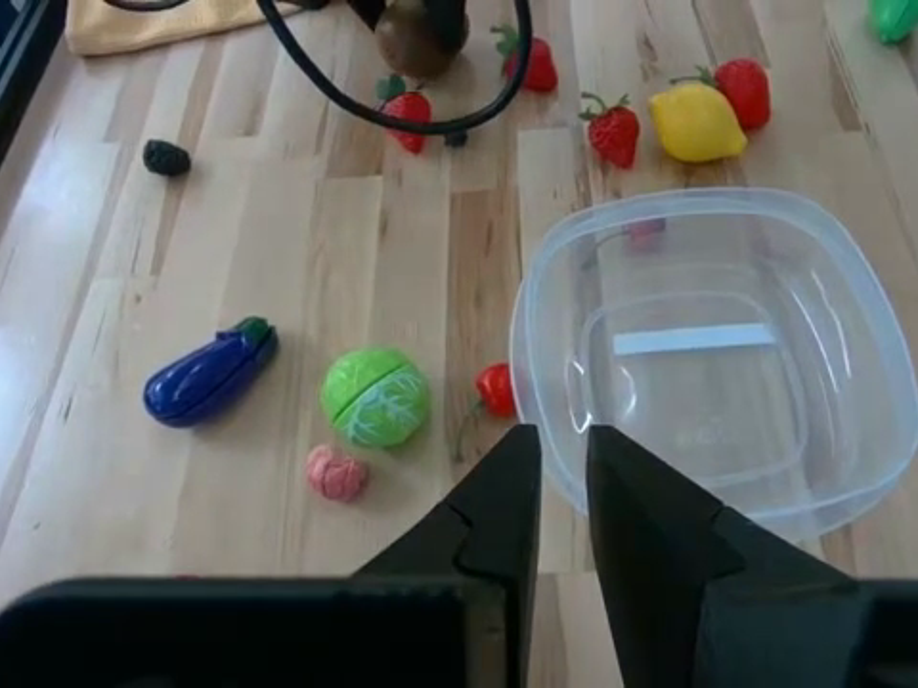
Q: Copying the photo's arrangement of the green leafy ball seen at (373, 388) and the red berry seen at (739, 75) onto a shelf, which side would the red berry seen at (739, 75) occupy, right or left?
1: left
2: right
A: 2
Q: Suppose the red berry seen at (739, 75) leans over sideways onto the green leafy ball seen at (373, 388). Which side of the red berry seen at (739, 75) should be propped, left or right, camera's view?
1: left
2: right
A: 1
